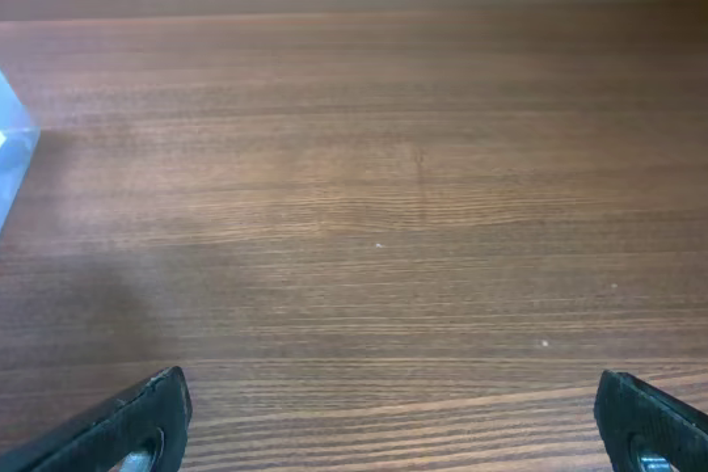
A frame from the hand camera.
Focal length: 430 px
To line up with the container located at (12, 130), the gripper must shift left.
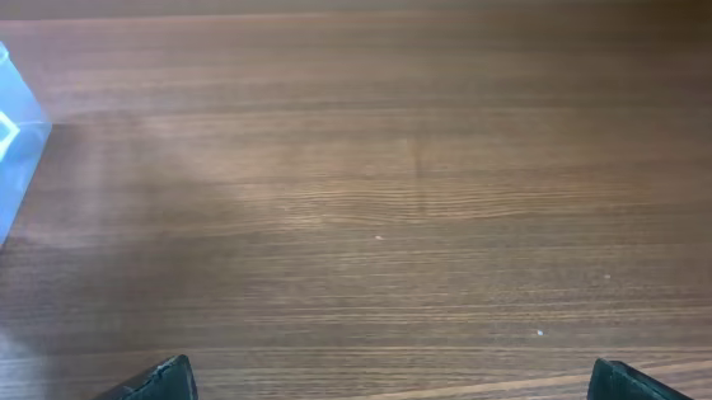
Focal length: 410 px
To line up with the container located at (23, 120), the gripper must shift left.
